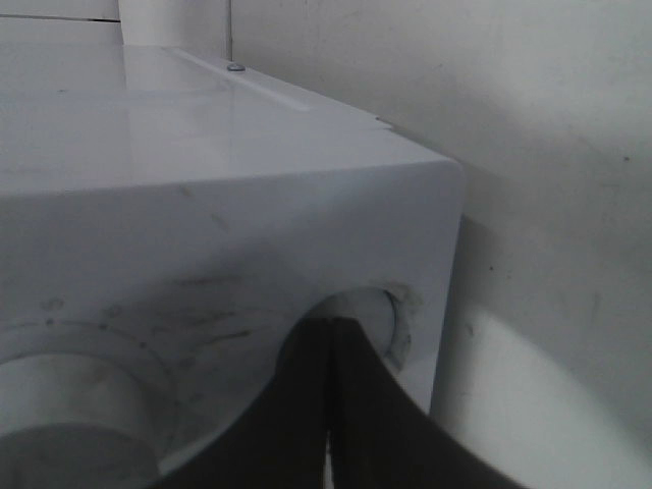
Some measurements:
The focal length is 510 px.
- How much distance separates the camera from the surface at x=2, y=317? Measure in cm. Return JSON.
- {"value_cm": 8.1}
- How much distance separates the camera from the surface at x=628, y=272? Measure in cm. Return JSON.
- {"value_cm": 10.3}
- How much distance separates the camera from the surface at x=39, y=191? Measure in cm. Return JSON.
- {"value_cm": 7.9}
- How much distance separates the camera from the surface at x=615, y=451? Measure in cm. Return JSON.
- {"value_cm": 11.0}
